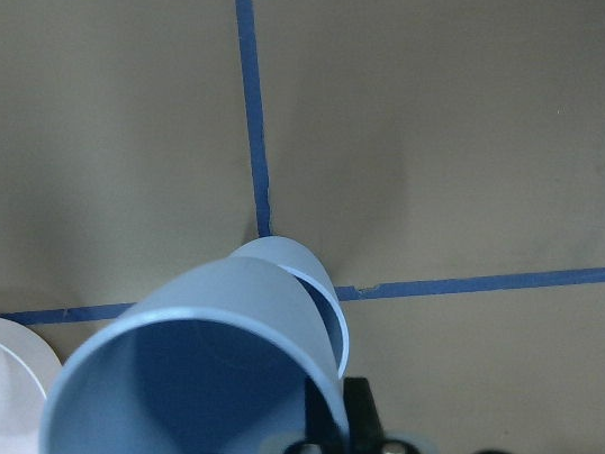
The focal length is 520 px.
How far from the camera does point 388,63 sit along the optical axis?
30.5cm

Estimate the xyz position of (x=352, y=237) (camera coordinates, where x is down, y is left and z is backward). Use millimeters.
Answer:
(7, -31, -329)

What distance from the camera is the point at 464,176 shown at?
12.53 inches

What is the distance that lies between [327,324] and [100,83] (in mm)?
197

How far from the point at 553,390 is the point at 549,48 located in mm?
218

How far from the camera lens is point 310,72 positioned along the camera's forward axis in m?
0.31

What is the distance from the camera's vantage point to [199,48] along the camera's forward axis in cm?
30.7

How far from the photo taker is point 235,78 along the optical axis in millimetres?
310

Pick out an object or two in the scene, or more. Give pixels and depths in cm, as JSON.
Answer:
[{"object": "held cup", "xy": [193, 390], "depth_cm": 19.9}]

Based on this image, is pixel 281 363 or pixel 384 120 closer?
pixel 281 363

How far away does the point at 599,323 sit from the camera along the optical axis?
33.7cm

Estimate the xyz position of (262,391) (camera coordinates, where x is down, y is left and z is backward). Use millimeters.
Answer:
(66, 16, -211)

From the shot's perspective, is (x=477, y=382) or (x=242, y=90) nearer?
(x=242, y=90)

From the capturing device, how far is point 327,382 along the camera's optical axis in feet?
0.42

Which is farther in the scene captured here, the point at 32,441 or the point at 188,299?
the point at 32,441

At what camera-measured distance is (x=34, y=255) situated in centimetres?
33.8

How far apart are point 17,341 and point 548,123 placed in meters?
0.34

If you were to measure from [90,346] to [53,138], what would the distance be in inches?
9.35
